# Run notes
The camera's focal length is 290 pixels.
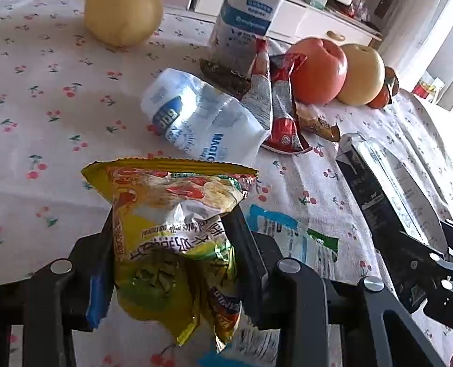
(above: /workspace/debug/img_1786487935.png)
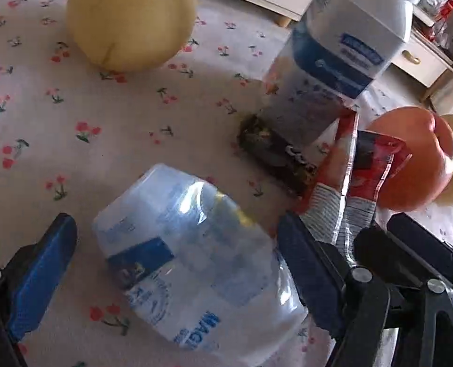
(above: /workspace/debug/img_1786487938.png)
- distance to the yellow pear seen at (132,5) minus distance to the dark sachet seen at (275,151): -1.8 inches
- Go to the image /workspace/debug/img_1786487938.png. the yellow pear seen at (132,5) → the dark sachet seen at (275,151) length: 4.3 inches
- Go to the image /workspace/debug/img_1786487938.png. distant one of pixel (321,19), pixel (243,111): Pixel (243,111)
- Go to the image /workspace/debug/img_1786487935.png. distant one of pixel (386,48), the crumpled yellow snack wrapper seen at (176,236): Pixel (386,48)
